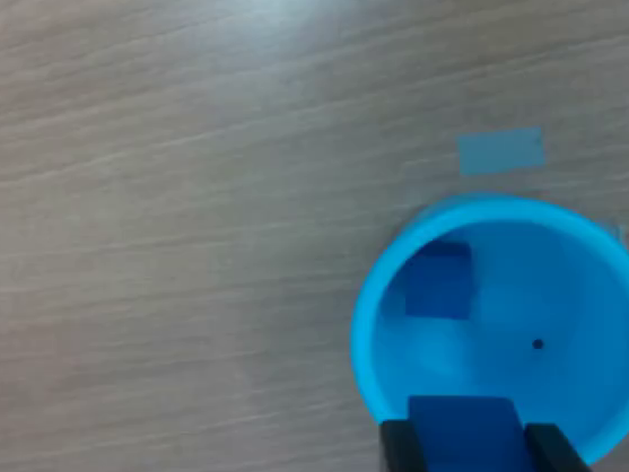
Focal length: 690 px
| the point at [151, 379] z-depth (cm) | 32.9 |
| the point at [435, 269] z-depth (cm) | 27.0 |
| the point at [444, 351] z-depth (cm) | 29.9 |
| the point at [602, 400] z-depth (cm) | 23.8 |
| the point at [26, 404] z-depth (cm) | 34.1 |
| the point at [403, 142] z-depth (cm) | 28.9 |
